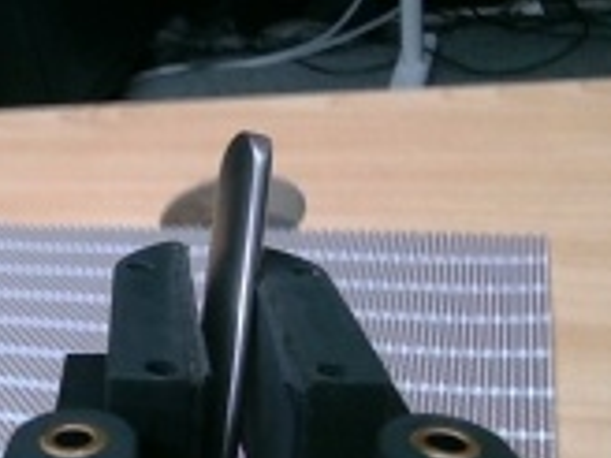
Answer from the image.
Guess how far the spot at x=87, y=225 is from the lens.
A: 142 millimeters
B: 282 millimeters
B: 282 millimeters
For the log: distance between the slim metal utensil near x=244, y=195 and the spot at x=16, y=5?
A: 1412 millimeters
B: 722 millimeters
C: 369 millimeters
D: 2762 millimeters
A: 1412 millimeters
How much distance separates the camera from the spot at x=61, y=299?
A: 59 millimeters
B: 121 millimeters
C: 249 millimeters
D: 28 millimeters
C: 249 millimeters
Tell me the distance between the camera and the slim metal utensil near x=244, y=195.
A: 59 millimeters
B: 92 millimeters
B: 92 millimeters
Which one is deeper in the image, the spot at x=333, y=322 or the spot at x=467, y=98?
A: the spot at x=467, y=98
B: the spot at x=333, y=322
A: the spot at x=467, y=98
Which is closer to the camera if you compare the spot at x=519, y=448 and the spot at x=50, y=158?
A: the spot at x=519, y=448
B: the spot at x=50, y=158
A: the spot at x=519, y=448
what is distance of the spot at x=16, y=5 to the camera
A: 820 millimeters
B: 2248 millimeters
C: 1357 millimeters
C: 1357 millimeters
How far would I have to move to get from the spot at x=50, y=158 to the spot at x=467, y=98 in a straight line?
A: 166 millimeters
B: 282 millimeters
A: 166 millimeters
